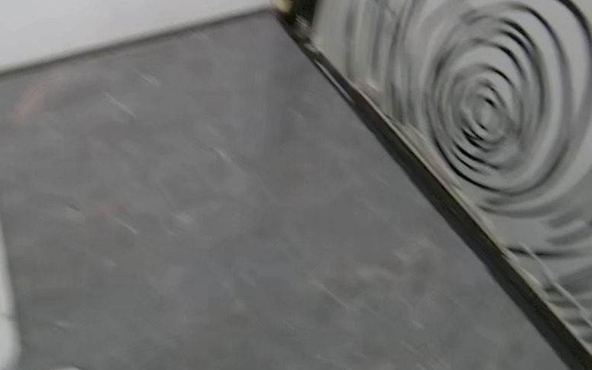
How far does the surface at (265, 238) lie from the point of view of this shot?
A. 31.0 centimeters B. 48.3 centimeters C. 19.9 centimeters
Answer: A.
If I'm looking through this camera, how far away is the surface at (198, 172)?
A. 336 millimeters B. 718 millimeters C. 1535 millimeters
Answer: A.
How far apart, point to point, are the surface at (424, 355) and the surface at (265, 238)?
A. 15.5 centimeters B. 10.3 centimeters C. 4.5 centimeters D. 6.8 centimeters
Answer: B.
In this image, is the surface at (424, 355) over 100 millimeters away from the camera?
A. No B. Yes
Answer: B.
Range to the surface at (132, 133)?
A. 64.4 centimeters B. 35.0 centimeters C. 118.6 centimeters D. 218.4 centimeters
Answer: B.
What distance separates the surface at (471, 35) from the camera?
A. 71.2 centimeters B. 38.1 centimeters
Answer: B.
